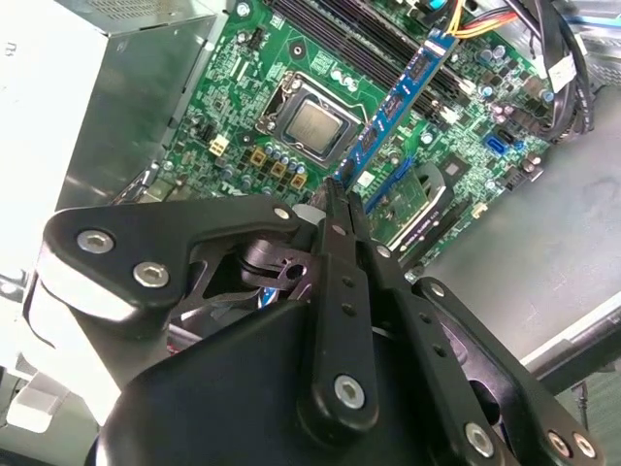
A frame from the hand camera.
**Tell me if pixel <509, 249> is nearer to the camera than 100 millimeters. (yes/no)**
No

**What depth does the camera see the green motherboard at <243, 106> at? No need to be exact.**
Looks like 286 millimeters.

**Which has the larger distance to the camera, pixel <410, 160> or pixel <532, 316>?**
Pixel <410, 160>, I'd say.

**What distance is pixel <167, 370> from the camera at? No need to be exact.**
Close to 62 millimeters.

**Who's farther from the camera here, pixel <558, 68> or pixel <33, 306>?**
Pixel <558, 68> is the more distant one.

**From where this photo was taken, how far away is pixel <42, 201>? No need to be exact.**
Estimated at 171 millimeters.

**How far is the green motherboard at <243, 106> to pixel <532, 316>? No need to be exact.**
Around 242 millimeters, point to point.

